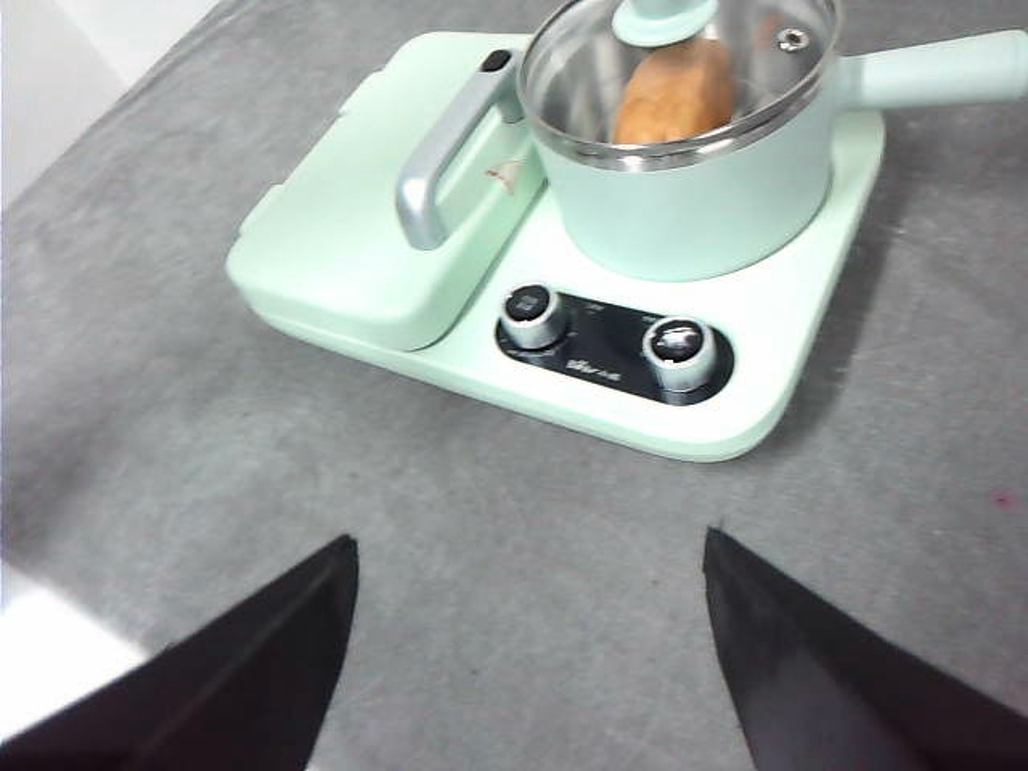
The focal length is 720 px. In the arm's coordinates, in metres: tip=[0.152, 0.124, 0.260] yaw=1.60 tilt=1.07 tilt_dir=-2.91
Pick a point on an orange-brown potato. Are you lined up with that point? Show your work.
Orange-brown potato: pixel (675, 90)
Going straight down, the gripper lands: below the image
Error right in the image: about 0.041 m
Error up in the image: about 0.276 m
Image right, in the arm's axes = (cos(yaw), sin(yaw)) = (cos(1.60), sin(1.60)) = (-0.029, 1.000)
Image up, in the arm's axes = (-sin(yaw), cos(yaw)) = (-1.000, -0.029)
Move = error right * image right + error up * image up = 0.041 * (-0.029, 1.000) + 0.276 * (-1.000, -0.029) = (-0.277, 0.033) m
Goal = tip + move = (0.152, 0.124) + (-0.277, 0.033) = (-0.125, 0.157) m
Distance to move = sqrt((-0.277)^2 + 0.033^2) = 0.279 m
Lined up (within 0.02 m)? 0.279 >= 0.02, so no
